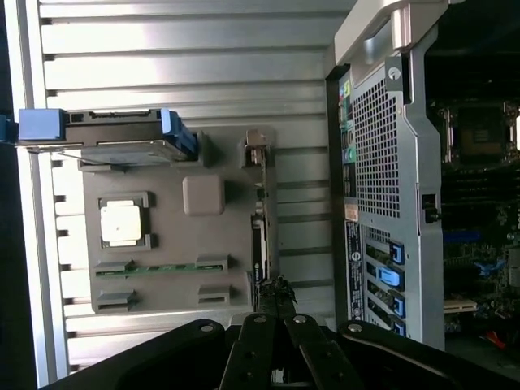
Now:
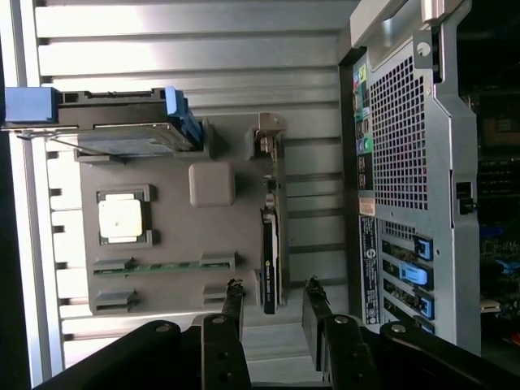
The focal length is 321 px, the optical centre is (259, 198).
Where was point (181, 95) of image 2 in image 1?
[175, 115]
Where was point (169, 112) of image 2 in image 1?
[164, 131]
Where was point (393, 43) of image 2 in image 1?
[374, 61]
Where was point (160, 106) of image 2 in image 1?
[156, 125]
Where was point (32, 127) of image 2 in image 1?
[42, 144]
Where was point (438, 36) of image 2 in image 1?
[408, 62]
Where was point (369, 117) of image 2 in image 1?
[352, 129]
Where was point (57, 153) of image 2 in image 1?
[61, 161]
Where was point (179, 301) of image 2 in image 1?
[175, 301]
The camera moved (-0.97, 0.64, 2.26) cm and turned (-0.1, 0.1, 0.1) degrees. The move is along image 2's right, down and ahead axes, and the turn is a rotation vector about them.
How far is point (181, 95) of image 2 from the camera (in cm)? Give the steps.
In image 1: (175, 115)
Lens distortion: small
With the camera's turn undone = (175, 115) rotated by (0.1, -0.1, -0.1) degrees = (174, 115)
Parallax in y = 115 - 95 = 20 px
Pixels from centre = 115 - 198 = -83 px
Depth = (focal length * move down - pixels from centre * move ahead) / parallax = (321 * 0.64 - (-83) * 2.26) / 20 = (205.44 - (-187.58)) / 20 = 393.02 / 20 = 19.7 cm
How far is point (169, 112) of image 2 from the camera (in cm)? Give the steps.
In image 1: (164, 131)
Lens distortion: small
With the camera's turn undone = (164, 131) rotated by (0.1, -0.1, -0.1) degrees = (163, 131)
Parallax in y = 131 - 112 = 19 px
Pixels from centre = 131 - 198 = -67 px
Depth = (focal length * move down - pixels from centre * move ahead) / parallax = (321 * 0.64 - (-67) * 2.26) / 19 = (205.44 - (-151.42)) / 19 = 356.86 / 19 = 18.8 cm
